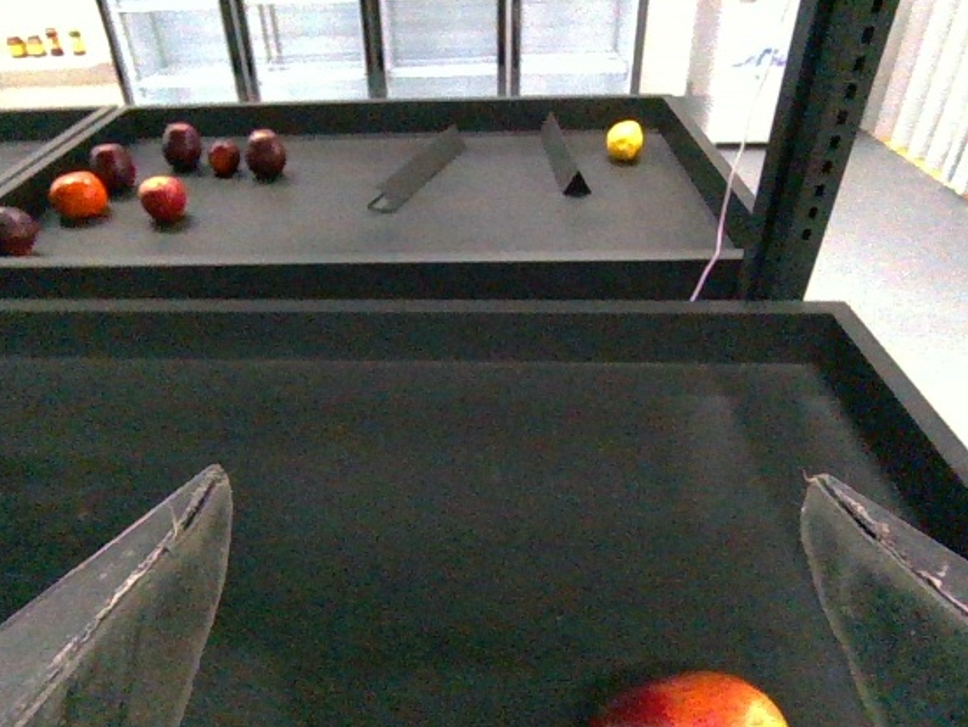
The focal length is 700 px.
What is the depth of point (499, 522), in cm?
61.5
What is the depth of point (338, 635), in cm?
52.4
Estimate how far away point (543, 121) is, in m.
1.506
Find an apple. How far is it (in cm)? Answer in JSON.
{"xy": [687, 720], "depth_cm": 41.3}
